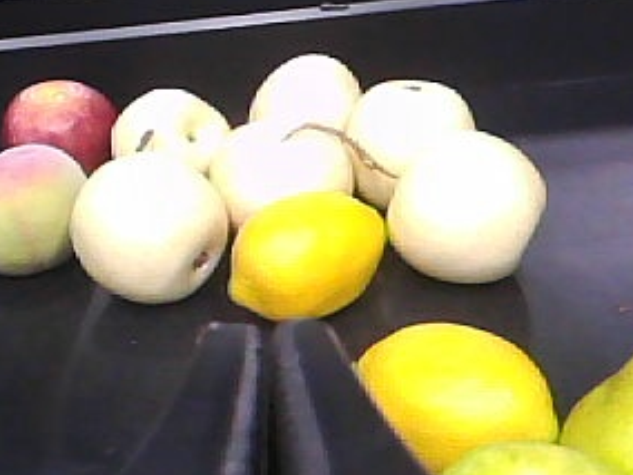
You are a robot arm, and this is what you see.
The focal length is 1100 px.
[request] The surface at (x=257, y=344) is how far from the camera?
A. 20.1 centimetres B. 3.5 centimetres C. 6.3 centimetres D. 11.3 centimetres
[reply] D
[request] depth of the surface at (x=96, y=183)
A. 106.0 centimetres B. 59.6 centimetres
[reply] B
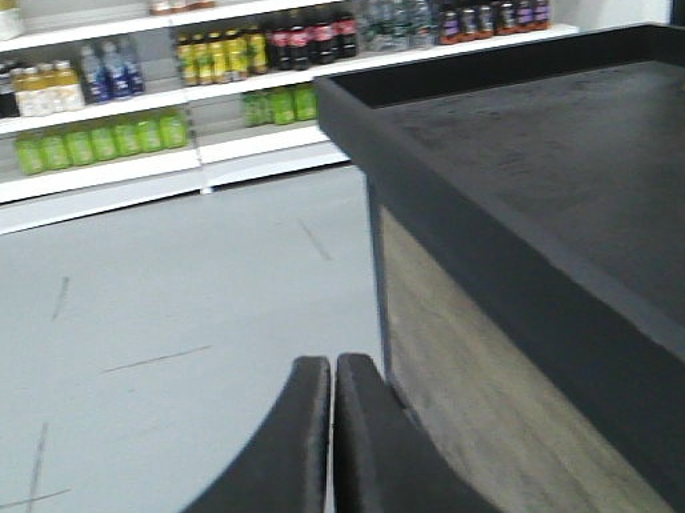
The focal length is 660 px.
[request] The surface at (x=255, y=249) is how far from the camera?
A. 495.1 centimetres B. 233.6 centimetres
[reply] B
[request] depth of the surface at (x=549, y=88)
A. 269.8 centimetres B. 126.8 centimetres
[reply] B
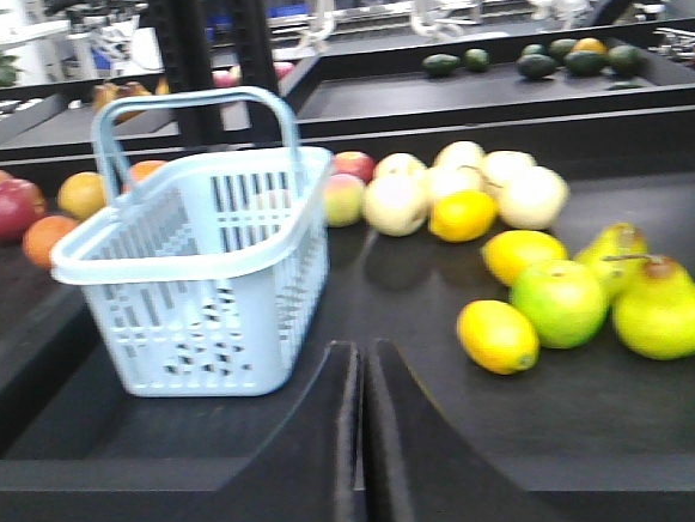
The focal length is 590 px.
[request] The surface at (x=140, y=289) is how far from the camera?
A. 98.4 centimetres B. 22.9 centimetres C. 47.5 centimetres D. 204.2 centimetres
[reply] C
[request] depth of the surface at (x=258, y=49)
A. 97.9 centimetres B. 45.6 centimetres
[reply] A
